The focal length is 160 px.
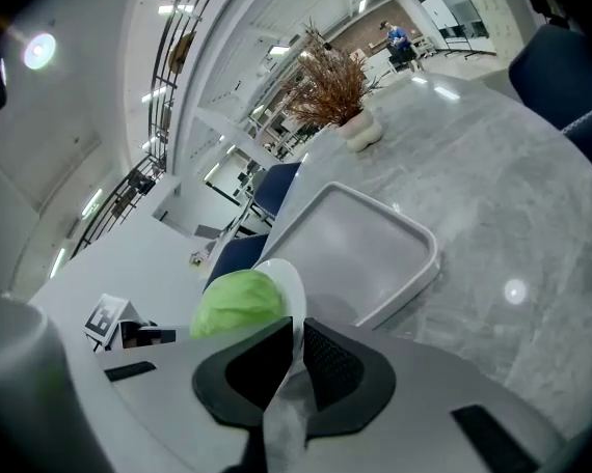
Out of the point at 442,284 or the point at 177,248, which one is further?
the point at 177,248

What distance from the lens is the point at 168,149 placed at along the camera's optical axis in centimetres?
296.0

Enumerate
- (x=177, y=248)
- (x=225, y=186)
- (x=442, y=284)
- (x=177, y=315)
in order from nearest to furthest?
(x=442, y=284) < (x=177, y=315) < (x=177, y=248) < (x=225, y=186)

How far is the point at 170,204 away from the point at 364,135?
5.95 meters

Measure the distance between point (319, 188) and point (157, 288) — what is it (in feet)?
9.66

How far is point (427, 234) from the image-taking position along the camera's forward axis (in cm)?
11.8

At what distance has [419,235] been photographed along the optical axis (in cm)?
13.1

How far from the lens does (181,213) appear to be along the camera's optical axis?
179.55 inches

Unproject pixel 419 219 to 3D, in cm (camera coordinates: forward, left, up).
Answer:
(16.3, -15.0, 2.2)

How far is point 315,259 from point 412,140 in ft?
0.95

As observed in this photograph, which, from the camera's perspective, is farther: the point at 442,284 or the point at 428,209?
the point at 428,209

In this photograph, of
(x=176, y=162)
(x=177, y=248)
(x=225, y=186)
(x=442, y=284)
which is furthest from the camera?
(x=225, y=186)

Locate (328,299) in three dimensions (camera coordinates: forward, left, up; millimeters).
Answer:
(191, -42, -81)

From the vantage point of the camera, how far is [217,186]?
5.79 m

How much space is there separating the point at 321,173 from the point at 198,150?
539.5 cm

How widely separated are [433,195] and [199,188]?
258.62 inches

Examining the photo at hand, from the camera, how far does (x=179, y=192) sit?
466.5 cm

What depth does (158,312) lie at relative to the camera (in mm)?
1870

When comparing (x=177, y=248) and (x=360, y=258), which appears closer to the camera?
(x=360, y=258)

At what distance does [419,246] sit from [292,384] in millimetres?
228

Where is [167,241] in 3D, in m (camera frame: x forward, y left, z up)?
(2.298, 2.227, -0.060)

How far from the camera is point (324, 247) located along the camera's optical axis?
25.0cm

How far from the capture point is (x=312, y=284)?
22.6 centimetres
